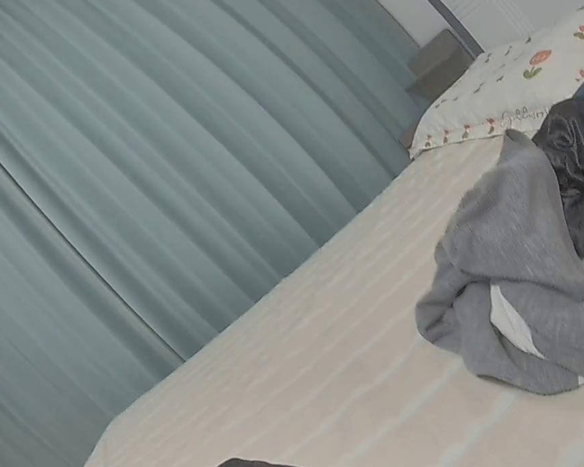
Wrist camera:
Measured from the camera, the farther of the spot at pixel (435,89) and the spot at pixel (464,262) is the spot at pixel (435,89).
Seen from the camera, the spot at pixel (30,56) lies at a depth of 49.7 inches.
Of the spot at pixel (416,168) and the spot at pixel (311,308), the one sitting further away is the spot at pixel (416,168).
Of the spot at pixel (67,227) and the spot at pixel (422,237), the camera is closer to the spot at pixel (422,237).
